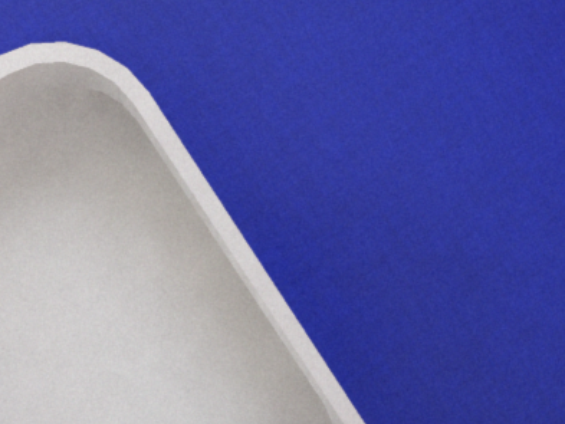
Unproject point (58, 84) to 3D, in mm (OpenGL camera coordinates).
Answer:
(-59, 33, -188)

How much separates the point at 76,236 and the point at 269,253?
5.4 centimetres

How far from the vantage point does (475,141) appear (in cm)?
21.6

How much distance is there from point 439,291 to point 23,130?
5.05 inches

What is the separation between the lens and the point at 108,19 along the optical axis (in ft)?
0.65

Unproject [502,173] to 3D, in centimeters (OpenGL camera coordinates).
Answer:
(6.9, 1.2, -21.8)

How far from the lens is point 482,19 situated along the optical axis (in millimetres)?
217

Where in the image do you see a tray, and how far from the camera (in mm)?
(71, 295), 193 mm

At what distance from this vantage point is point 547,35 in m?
0.22

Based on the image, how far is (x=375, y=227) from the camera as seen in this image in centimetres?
21.1

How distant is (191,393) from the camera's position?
19.8 cm

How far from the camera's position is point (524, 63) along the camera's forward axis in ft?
0.72

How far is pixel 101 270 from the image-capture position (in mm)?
194
